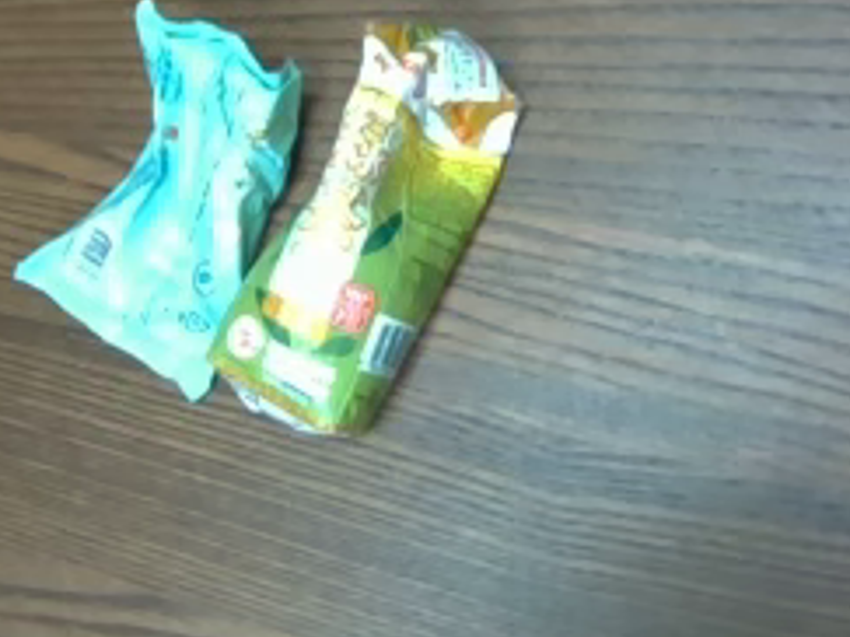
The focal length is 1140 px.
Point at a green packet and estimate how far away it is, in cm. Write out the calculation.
Location: (334, 309)
Edges: (276, 419), (465, 40)
Apparent size = sqrt((465 - 276)**2 + (419 - 40)**2) = 424 px
Physical size ~ 14.1 cm
Distance from the camera = focal length * physical size / apparent size = 1140 * 14.1 / 424 = 37.9 cm
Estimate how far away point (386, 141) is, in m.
0.368
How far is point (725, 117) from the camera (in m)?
0.378
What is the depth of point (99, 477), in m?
0.440
